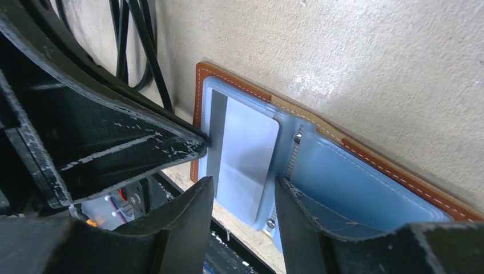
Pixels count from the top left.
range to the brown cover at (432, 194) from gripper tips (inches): 3.6
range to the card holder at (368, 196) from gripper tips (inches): 2.7
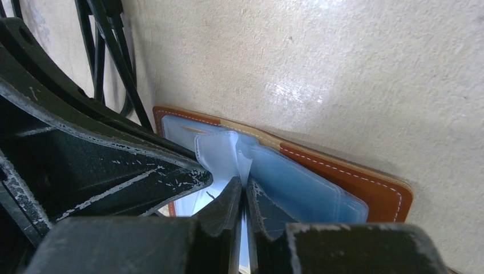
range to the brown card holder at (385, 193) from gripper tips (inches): 3.0
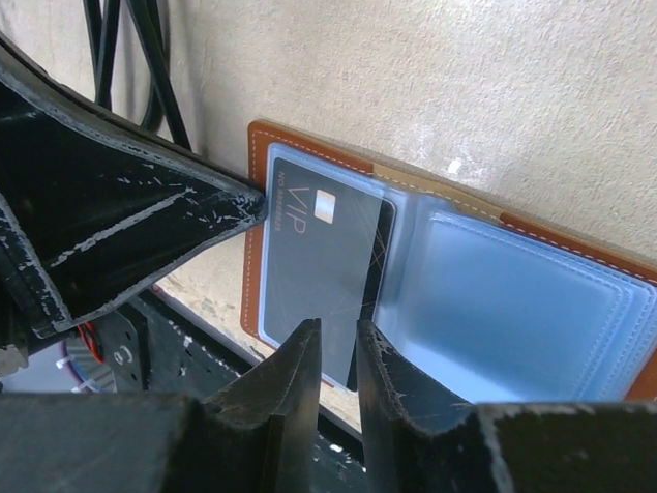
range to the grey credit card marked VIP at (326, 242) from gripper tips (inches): 1.4
